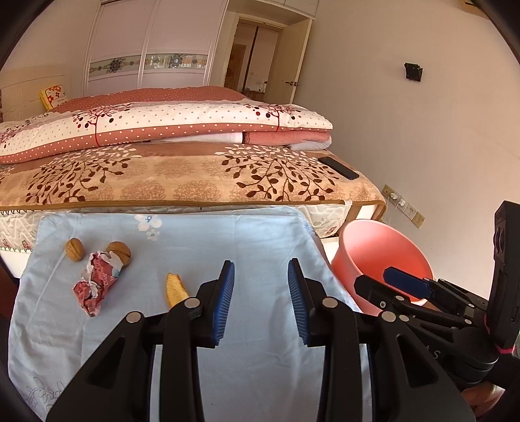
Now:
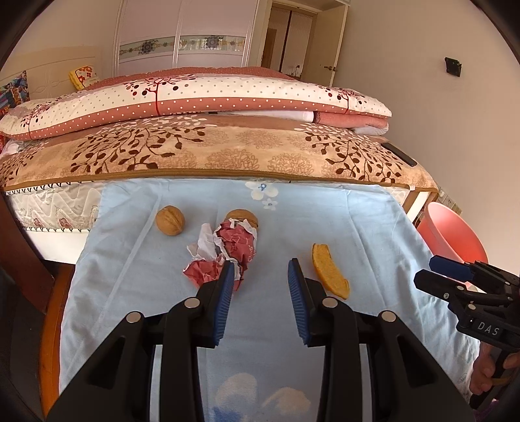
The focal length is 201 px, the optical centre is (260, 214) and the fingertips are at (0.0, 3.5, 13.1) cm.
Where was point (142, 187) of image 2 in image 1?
[64, 221]
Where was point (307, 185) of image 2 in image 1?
[196, 214]
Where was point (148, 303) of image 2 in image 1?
[57, 311]
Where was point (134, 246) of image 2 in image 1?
[53, 268]
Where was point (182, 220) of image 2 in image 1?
[81, 249]
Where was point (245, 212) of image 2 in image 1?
[119, 244]
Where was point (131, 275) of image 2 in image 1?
[49, 290]
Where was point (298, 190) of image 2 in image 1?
[185, 220]
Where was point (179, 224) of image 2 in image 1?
[78, 253]
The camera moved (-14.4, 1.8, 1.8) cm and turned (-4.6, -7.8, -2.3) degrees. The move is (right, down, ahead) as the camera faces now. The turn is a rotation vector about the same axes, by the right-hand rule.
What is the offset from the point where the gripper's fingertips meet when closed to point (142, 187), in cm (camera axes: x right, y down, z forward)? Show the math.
Same point in image 1: (64, 221)
Lens distortion: too large to triangulate
Estimated depth: about 25.5 cm
Right of the camera: about -17.3 cm
Down from the camera: about -3.9 cm
From the fingertips = (right, down, depth) - fingertips = (-17.3, -3.9, 25.5) - (0.0, 3.5, 13.1) = (-17.3, -7.4, 12.4) cm
Would the fingertips close on that exact spot? no
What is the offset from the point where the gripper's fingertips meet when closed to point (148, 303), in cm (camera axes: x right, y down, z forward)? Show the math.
Same point in image 1: (57, 311)
Lens distortion: too large to triangulate
Estimated depth: about 15.2 cm
Right of the camera: about -10.5 cm
Down from the camera: about 8.3 cm
From the fingertips = (right, down, depth) - fingertips = (-10.5, 8.3, 15.2) - (0.0, 3.5, 13.1) = (-10.5, 4.8, 2.1) cm
Would the fingertips close on that exact spot? no
